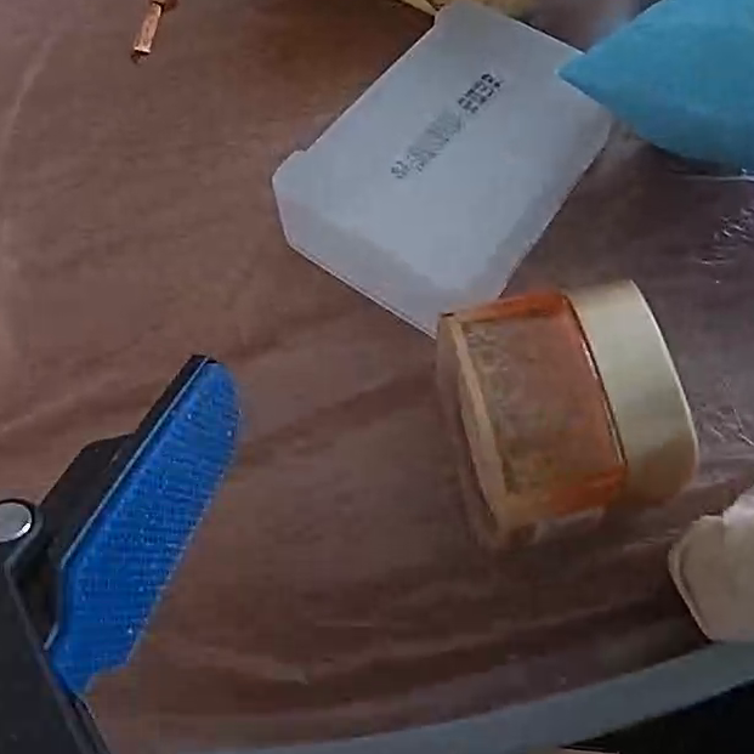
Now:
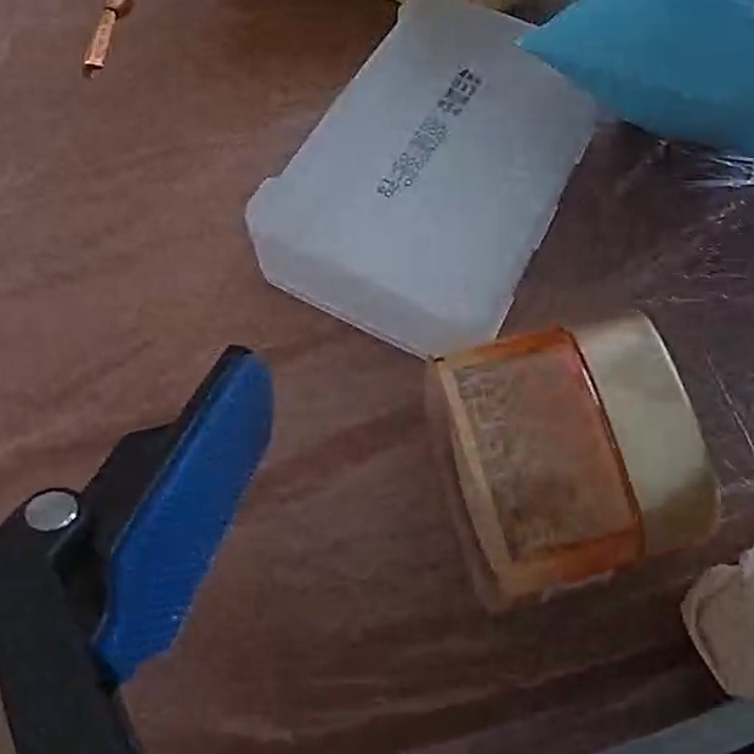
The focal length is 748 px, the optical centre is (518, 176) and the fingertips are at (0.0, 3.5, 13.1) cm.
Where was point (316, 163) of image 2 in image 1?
[341, 146]
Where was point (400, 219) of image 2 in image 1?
[415, 198]
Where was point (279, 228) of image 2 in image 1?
[308, 199]
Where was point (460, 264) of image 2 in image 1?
[470, 239]
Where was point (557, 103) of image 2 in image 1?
[570, 106]
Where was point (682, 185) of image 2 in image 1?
[684, 182]
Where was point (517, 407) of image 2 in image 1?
[517, 357]
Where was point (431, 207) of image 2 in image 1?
[445, 188]
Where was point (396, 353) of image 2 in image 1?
[408, 328]
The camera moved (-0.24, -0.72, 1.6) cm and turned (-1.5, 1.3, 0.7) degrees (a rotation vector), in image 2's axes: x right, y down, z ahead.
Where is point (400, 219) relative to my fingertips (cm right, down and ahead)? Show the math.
Same point in image 1: (415, 198)
Lens distortion: small
Corrected for the turn = (415, 198) rotated by (1.5, -1.3, -0.7) degrees = (398, 180)
Parallax in y = 180 - 219 = -39 px
Pixels from centre = 180 - 176 = 4 px
Depth = (focal length * move down - pixels from centre * move ahead) / parallax = (748 * (-0.72) - 4 * 1.6) / (-39) = (-538.56 - 6.4) / (-39) = -544.96 / (-39) = 14.0 cm
Right of the camera = (x - centre x) * depth / focal length = (400 - 518) * 14.0 / 748 = -2.2 cm
Down from the camera = (y - centre y) * depth / focal length = (219 - 176) * 14.0 / 748 = 0.8 cm
From the fingertips = (right, down, depth) - fingertips = (-2.2, 0.8, 14.0) - (0.0, 3.5, 13.1) = (-2.2, -2.7, 0.9) cm
Would the fingertips close on that exact spot? no
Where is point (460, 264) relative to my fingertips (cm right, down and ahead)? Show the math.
Same point in image 1: (470, 239)
Lens distortion: small
Corrected for the turn = (470, 239) rotated by (1.5, -1.3, -0.7) degrees = (454, 220)
Parallax in y = 220 - 264 = -44 px
Pixels from centre = 220 - 176 = 44 px
Depth = (focal length * move down - pixels from centre * move ahead) / parallax = (748 * (-0.72) - 44 * 1.6) / (-44) = (-538.56 - 70.4) / (-44) = -608.96 / (-44) = 13.8 cm
Right of the camera = (x - centre x) * depth / focal length = (460 - 518) * 13.8 / 748 = -1.1 cm
Down from the camera = (y - centre y) * depth / focal length = (264 - 176) * 13.8 / 748 = 1.6 cm
From the fingertips = (right, down, depth) - fingertips = (-1.1, 1.6, 13.8) - (0.0, 3.5, 13.1) = (-1.1, -1.9, 0.7) cm
Would the fingertips close on that exact spot? maybe
